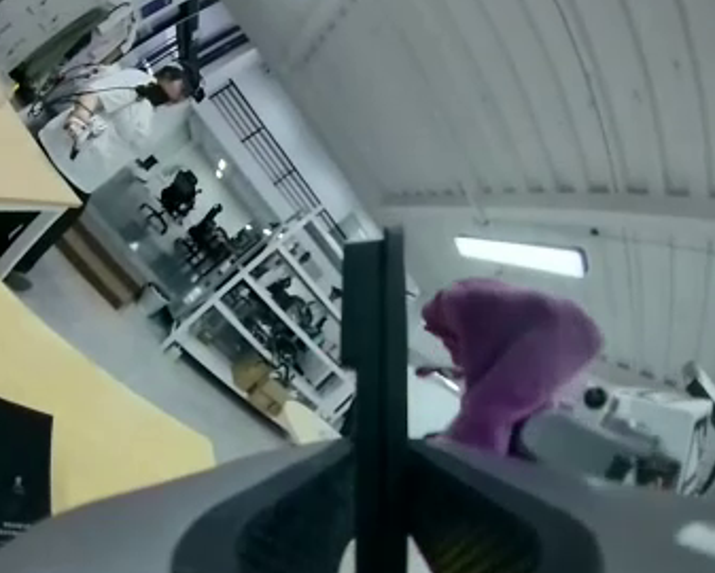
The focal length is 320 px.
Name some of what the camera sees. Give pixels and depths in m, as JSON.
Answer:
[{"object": "thin black slab", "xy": [372, 395], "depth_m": 0.098}]

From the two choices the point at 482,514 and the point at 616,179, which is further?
the point at 616,179

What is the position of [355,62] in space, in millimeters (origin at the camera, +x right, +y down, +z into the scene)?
(-31, -1893, 2379)

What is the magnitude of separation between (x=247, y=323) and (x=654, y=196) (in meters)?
3.177

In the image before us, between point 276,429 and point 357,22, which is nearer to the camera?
point 357,22

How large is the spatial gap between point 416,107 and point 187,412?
2883 millimetres

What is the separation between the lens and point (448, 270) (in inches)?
150.98

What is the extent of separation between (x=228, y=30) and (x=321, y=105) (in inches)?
158.19

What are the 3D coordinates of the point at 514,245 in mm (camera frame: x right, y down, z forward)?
(1060, -282, 2014)

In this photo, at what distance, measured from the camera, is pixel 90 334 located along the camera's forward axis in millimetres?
1716

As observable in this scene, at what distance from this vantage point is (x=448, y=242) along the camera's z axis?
10.967 feet

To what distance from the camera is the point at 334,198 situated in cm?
659.8

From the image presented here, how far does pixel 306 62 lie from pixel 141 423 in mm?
3442

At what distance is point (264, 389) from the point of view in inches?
115.66

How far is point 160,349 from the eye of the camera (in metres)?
2.481

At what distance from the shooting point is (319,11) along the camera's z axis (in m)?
1.906

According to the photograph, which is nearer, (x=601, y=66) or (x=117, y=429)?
(x=117, y=429)

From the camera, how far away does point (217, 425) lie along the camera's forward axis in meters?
2.331
